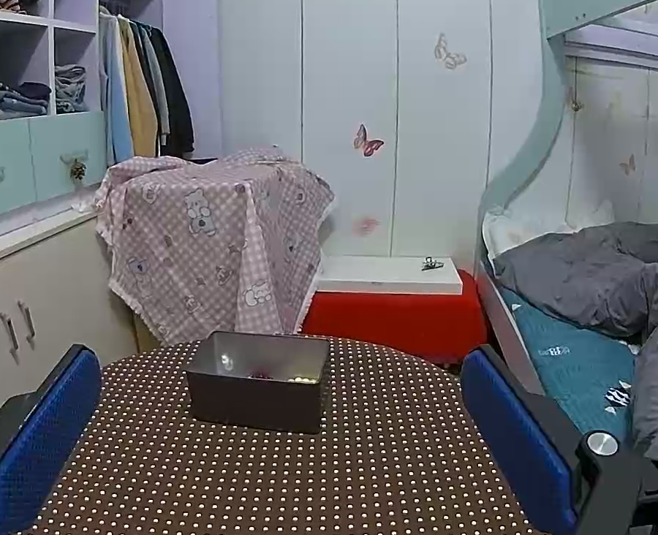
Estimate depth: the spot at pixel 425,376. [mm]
Roughly 557 millimeters.

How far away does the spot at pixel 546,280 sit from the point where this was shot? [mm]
Looks like 1374 millimeters.

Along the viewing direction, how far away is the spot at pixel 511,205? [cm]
Estimated at 180.3 centimeters.

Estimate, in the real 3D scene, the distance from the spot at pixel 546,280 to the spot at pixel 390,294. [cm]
roughly 58.2 centimeters

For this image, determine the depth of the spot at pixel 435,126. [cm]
Close to 175.7 centimeters.

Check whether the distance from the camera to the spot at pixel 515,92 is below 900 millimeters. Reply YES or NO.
NO

